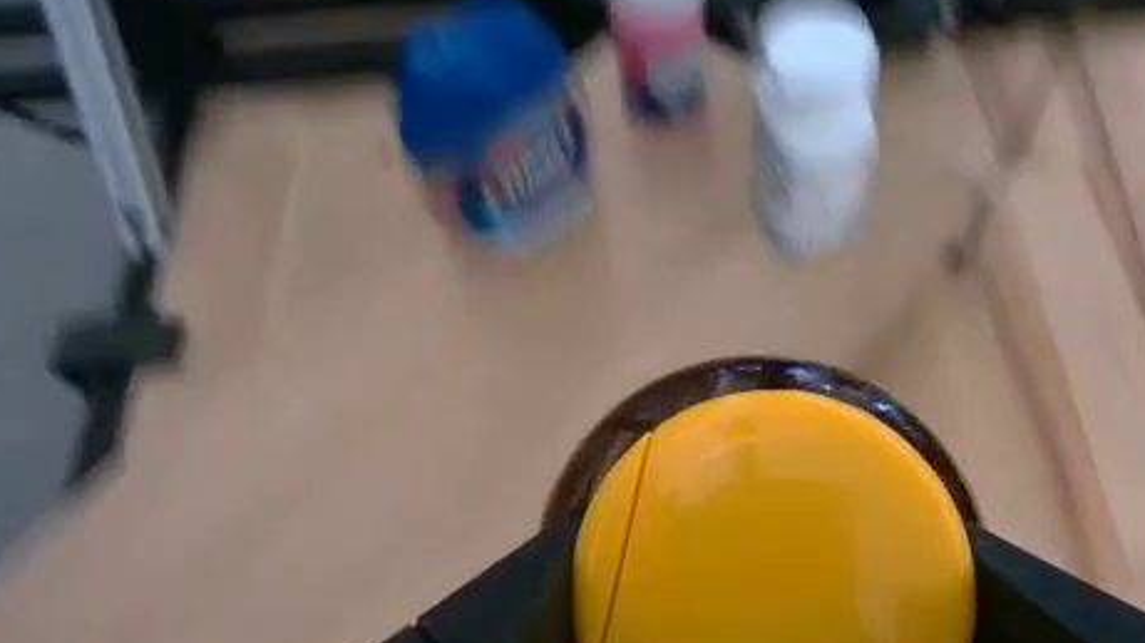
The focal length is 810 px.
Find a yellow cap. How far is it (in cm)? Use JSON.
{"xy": [776, 599], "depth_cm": 8.8}
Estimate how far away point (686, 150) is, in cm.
36.2
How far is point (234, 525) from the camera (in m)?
0.294
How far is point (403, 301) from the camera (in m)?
0.333
